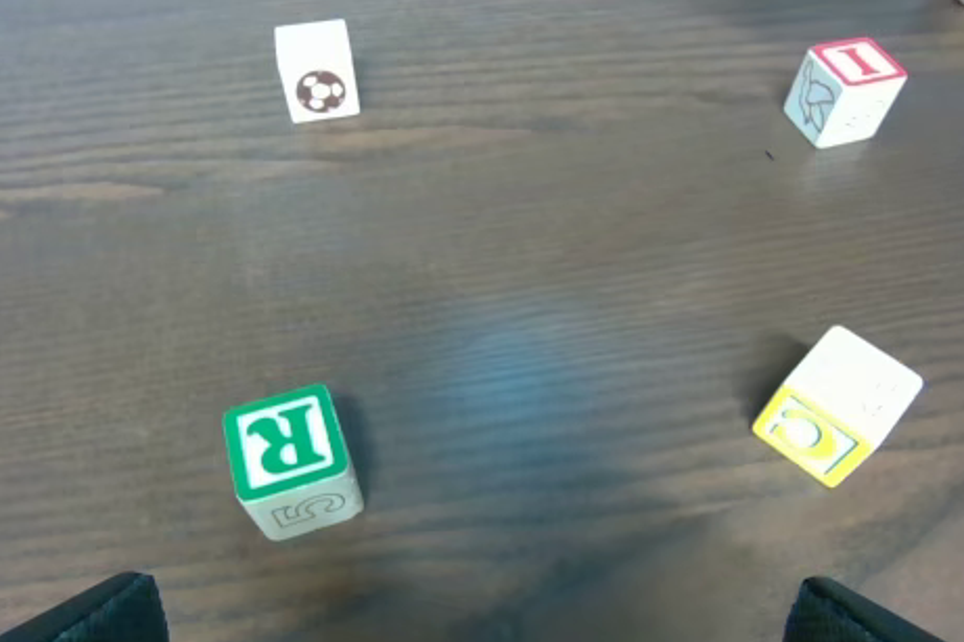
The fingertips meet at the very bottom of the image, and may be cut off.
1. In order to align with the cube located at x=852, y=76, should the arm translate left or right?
Right.
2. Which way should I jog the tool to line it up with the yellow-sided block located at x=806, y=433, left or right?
Right.
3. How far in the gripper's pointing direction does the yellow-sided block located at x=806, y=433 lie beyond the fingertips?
10.1 centimetres.
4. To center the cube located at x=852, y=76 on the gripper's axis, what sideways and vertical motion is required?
15.4 centimetres right, 6.0 centimetres up.
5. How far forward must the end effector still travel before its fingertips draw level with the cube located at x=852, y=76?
22.5 centimetres.
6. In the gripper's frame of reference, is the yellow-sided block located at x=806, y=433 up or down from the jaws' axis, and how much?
3.2 centimetres down.
